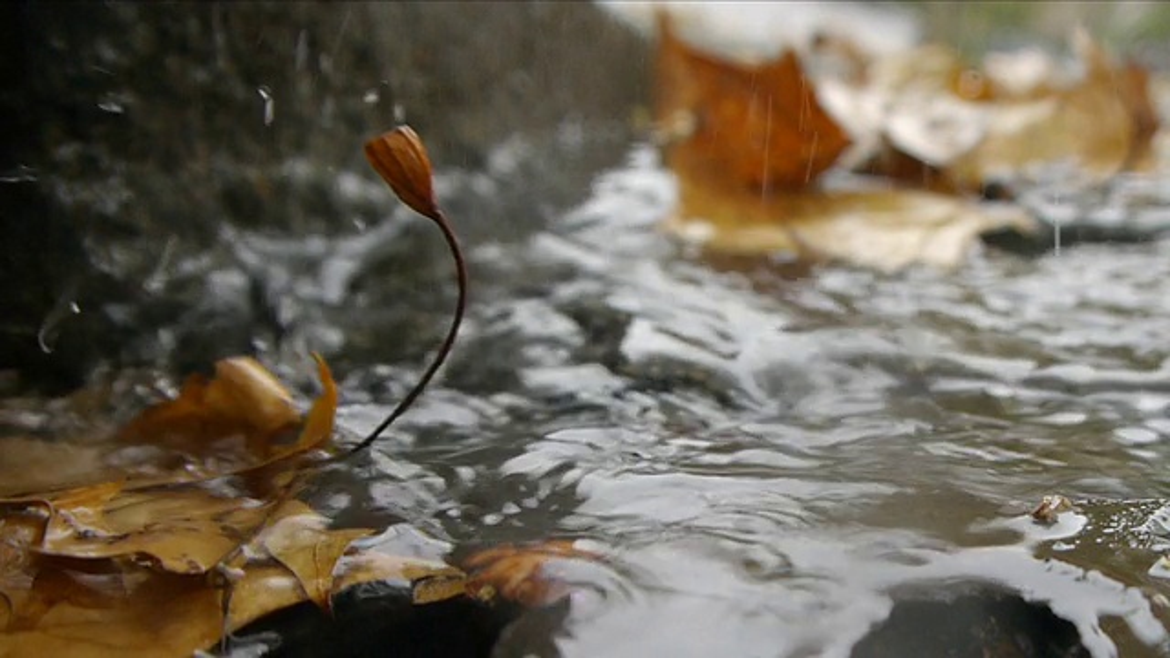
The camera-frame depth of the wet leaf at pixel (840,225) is 485 mm.
